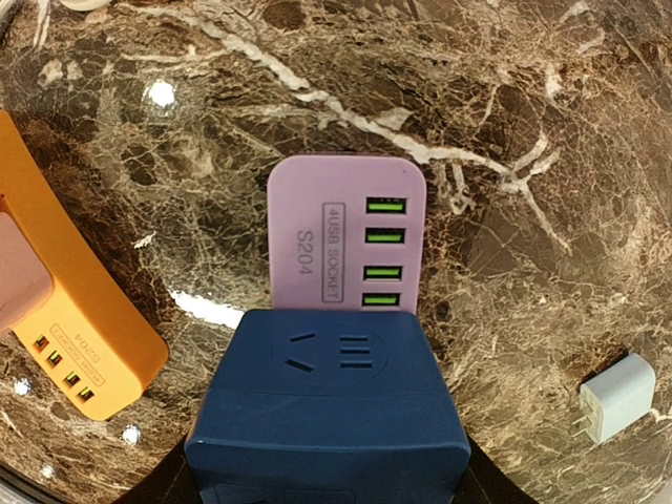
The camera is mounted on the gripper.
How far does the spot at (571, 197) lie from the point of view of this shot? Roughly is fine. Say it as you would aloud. one hundred thirty-six millimetres
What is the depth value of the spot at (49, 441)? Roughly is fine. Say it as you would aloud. one hundred eighty-six millimetres
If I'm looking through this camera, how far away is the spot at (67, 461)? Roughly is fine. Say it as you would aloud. one hundred ninety-one millimetres
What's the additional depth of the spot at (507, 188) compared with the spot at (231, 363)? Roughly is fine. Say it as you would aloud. fifty millimetres
